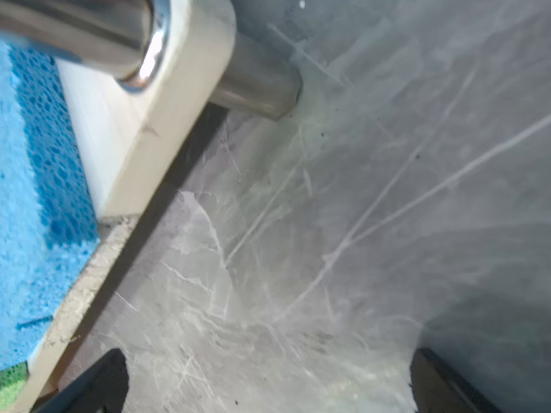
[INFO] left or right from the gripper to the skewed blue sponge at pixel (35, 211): left
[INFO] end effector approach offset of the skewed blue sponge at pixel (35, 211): 0.022 meters
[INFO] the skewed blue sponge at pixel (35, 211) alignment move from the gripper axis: left: 0.079 meters / up: 0.042 meters
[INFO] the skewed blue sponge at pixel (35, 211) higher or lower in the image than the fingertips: higher
